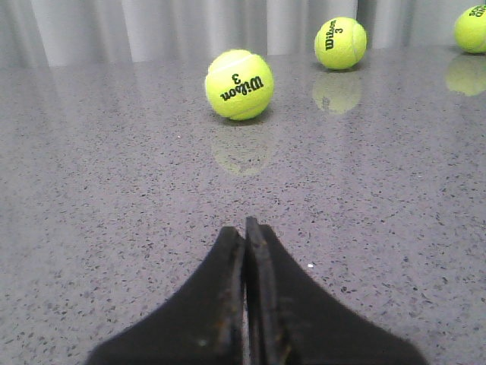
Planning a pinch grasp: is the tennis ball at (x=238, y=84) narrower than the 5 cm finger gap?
no

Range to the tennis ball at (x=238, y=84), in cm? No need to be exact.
34 cm

